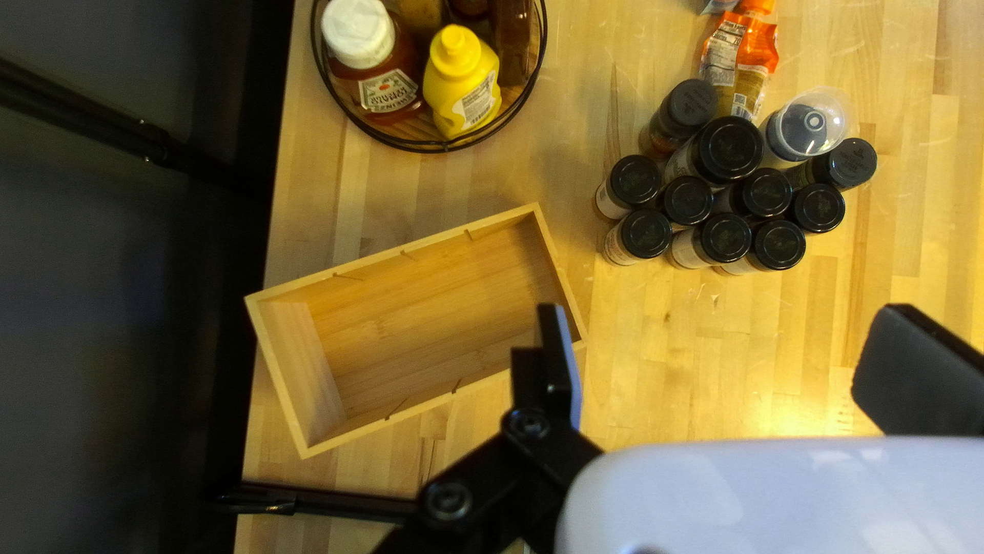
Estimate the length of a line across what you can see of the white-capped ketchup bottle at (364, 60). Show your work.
Real span ≈ 7.2 cm
Edges: (332, 72), (413, 44)
Apparent span = sqrt((413 - 332)^2 + (72 - 44)^2) = 86 px
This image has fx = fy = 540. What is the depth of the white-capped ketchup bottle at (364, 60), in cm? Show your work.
Distance = focal length * real span / apparent span = 540 * 7.2 / 86 = 45.2 cm
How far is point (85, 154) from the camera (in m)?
0.53
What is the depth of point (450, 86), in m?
0.44
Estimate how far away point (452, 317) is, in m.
0.57
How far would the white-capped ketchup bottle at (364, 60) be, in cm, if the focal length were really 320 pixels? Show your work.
Distance = focal length * real span / apparent span = 320 * 7.2 / 86 = 26.8 cm
